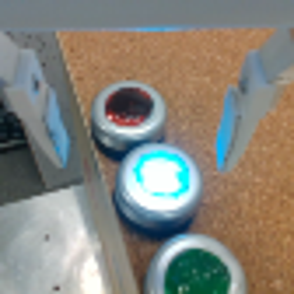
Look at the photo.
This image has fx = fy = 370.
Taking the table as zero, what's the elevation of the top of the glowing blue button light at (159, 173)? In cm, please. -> 5cm
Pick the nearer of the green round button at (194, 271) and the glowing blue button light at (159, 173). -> the green round button
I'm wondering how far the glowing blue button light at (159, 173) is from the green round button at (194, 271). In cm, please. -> 7cm
